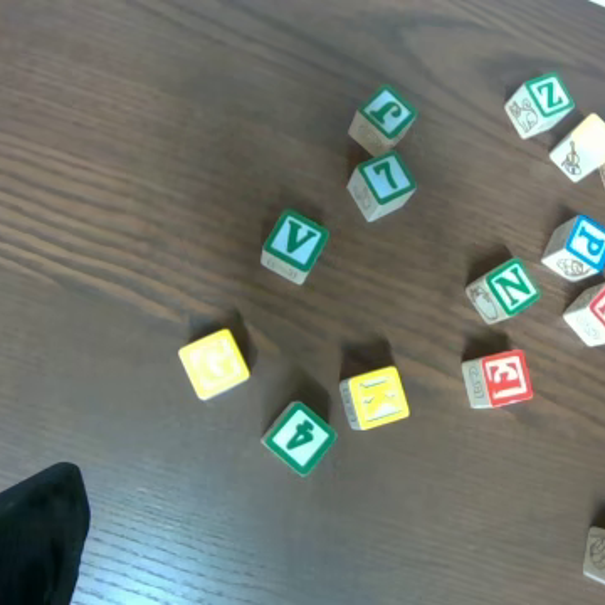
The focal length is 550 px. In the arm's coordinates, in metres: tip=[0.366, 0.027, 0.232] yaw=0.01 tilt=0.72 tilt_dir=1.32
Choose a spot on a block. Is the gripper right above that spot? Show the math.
Block: at (298, 437)
Going straight down, the gripper lands at: (254, 452)
Offset right in the picture ≈ 0.022 m
Offset up in the picture ≈ 0.009 m
Picture right, in the arm's axes = (cos(yaw), sin(yaw)) = (cos(0.01), sin(0.01)) = (1.000, 0.010)
Picture up, in the arm's axes = (-sin(yaw), cos(yaw)) = (-0.010, 1.000)
Move = offset right × picture right + offset up × picture up = 0.022 × (1.000, 0.010) + 0.009 × (-0.010, 1.000) = (0.022, 0.009) m
Goal = tip + move = (0.366, 0.027) + (0.022, 0.009) = (0.388, 0.036) m
Distance to move = √(0.022² + 0.009²) = 0.024 m
Lined up (within 0.02 m)? 0.024 ≥ 0.02, so no
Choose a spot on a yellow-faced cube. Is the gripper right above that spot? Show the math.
Yellow-faced cube: at (212, 358)
Going straight down, the gripper lands at: (254, 452)
Offset right in the picture ≈ -0.026 m
Offset up in the picture ≈ 0.051 m
Picture right, in the arm's axes = (cos(yaw), sin(yaw)) = (cos(0.01), sin(0.01)) = (1.000, 0.010)
Picture up, in the arm's axes = (-sin(yaw), cos(yaw)) = (-0.010, 1.000)
Move = offset right × picture right + offset up × picture up = -0.026 × (1.000, 0.010) + 0.051 × (-0.010, 1.000) = (-0.027, 0.051) m
Goal = tip + move = (0.366, 0.027) + (-0.027, 0.051) = (0.339, 0.078) m
Distance to move = √((-0.027)² + 0.051²) = 0.058 m
Lined up (within 0.02 m)? 0.058 ≥ 0.02, so no
